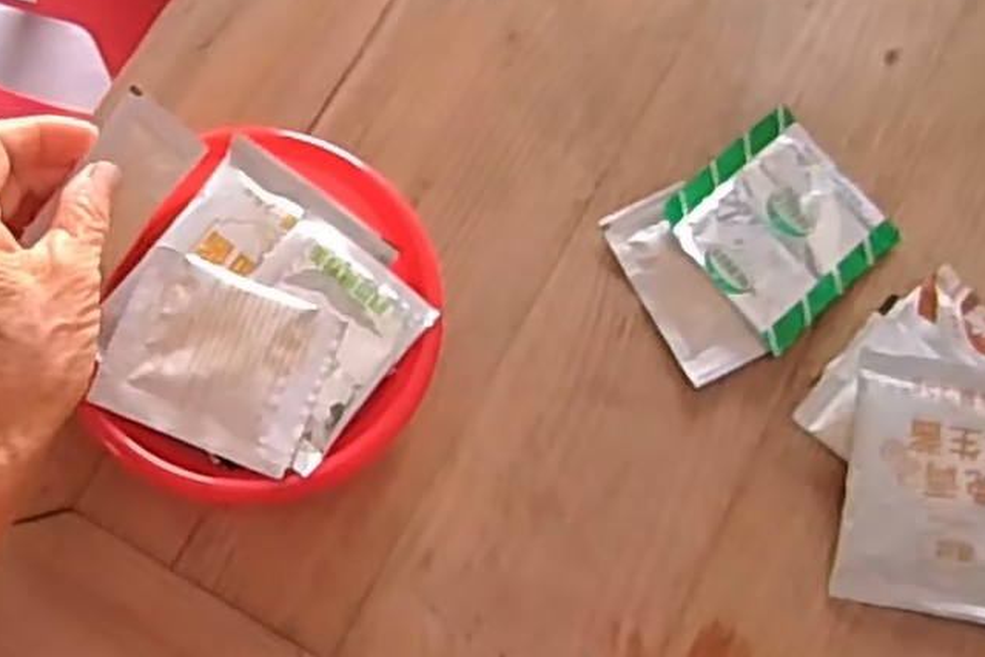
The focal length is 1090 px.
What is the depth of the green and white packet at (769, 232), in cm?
44.1
